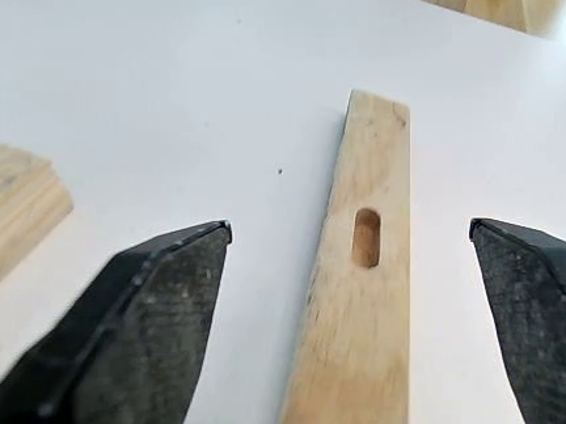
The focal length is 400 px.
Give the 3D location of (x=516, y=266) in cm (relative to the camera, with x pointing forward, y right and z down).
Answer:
(7.2, 4.5, 1.1)

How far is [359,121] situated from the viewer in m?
0.200

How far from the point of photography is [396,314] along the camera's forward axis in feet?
0.401

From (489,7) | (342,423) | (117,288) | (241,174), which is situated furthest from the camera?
(489,7)

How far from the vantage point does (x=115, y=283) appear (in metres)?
0.069

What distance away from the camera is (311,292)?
0.130m

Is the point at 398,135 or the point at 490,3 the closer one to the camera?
the point at 398,135

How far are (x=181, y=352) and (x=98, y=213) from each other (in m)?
0.103

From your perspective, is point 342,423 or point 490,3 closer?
point 342,423

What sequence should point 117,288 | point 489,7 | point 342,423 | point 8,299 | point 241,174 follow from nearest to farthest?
point 117,288 < point 342,423 < point 8,299 < point 241,174 < point 489,7

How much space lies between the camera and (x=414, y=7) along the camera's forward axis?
36.5 centimetres

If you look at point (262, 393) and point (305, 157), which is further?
point (305, 157)

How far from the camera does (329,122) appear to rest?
22.1cm

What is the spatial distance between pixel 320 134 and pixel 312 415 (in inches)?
5.75

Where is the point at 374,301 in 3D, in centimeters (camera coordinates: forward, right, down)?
(12.6, 3.0, 2.9)

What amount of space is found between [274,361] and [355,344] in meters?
0.028

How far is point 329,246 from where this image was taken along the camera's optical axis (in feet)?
0.467

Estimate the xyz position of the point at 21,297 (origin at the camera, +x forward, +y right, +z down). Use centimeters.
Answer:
(14.1, -8.2, 2.7)

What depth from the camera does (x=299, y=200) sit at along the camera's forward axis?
177 mm

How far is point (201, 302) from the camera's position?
0.290ft

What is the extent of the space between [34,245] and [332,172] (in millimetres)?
120
